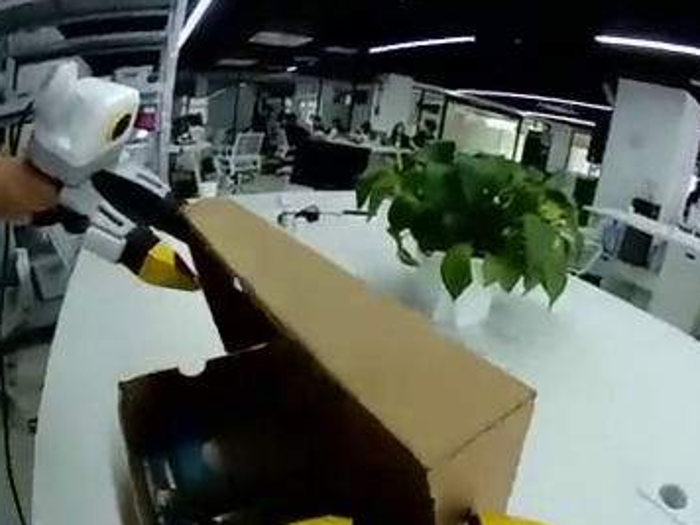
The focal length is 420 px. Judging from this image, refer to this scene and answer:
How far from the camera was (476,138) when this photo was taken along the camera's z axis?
582.8cm

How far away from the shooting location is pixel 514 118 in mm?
5598

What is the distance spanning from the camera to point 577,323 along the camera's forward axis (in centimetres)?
71.9

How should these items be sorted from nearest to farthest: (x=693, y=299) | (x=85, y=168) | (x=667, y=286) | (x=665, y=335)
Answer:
(x=85, y=168) → (x=665, y=335) → (x=693, y=299) → (x=667, y=286)

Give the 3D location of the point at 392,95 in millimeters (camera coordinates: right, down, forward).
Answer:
(584, -2691, 6243)

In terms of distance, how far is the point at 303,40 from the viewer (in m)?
5.847

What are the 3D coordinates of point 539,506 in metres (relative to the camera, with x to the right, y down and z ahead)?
(0.175, 0.228, 0.311)

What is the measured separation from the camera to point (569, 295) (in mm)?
866

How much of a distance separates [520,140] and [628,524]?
6.120m

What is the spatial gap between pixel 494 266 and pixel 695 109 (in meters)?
5.800

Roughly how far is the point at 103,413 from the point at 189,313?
266 mm

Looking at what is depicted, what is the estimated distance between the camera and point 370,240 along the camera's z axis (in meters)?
1.120

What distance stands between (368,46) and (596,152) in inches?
149.90

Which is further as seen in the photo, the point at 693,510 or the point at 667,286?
the point at 667,286

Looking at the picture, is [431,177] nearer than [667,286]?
Yes

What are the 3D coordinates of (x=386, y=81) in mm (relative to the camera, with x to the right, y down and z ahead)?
(482, -2925, 6212)

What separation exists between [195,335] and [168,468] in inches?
11.83

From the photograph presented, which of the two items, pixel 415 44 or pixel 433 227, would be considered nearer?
pixel 433 227

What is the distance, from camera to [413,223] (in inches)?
23.81

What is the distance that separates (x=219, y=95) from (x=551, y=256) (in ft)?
22.154

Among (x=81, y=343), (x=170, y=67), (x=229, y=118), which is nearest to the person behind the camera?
(x=81, y=343)

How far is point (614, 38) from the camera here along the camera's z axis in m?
3.270

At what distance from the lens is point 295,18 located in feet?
16.985
